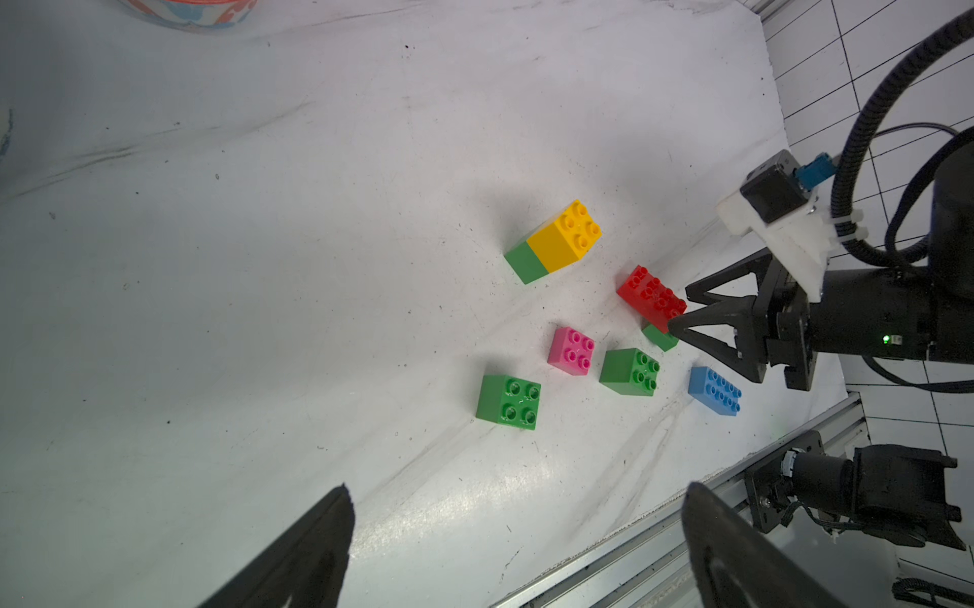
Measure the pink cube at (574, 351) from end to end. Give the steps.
Real span ≈ 3.7 cm
Edges: (552, 346), (591, 356)
Apparent span = √((591 - 552)² + (356 - 346)²) = 40 px
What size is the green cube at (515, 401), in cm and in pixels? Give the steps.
Real span ≈ 4.4 cm
Edges: (480, 394), (537, 406)
Apparent span = √((537 - 480)² + (406 - 394)²) = 58 px
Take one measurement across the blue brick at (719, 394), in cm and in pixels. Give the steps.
Real span ≈ 6.6 cm
Edges: (690, 375), (739, 407)
Apparent span = √((739 - 690)² + (407 - 375)²) = 59 px
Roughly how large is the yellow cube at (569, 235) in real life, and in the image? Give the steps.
Real span ≈ 4.7 cm
Edges: (538, 258), (591, 220)
Apparent span = √((591 - 538)² + (258 - 220)²) = 65 px
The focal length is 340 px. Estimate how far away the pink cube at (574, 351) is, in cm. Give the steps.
Distance = focal length × real span / apparent span = 340 × 3.7 / 40 = 31.4 cm
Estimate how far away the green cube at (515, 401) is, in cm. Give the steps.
Distance = focal length × real span / apparent span = 340 × 4.4 / 58 = 25.8 cm
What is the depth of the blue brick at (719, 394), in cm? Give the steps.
Distance = focal length × real span / apparent span = 340 × 6.6 / 59 = 38.0 cm
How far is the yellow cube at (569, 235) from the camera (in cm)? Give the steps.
Distance = focal length × real span / apparent span = 340 × 4.7 / 65 = 24.6 cm
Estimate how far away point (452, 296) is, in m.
0.272
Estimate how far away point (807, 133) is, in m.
0.654
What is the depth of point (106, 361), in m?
0.175
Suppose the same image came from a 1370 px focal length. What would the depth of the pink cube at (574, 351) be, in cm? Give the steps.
Distance = focal length × real span / apparent span = 1370 × 3.7 / 40 = 126.7 cm
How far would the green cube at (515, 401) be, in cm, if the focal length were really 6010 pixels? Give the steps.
Distance = focal length × real span / apparent span = 6010 × 4.4 / 58 = 455.9 cm
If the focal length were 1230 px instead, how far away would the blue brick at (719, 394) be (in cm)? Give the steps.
Distance = focal length × real span / apparent span = 1230 × 6.6 / 59 = 137.6 cm
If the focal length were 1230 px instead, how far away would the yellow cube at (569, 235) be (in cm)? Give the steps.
Distance = focal length × real span / apparent span = 1230 × 4.7 / 65 = 88.9 cm
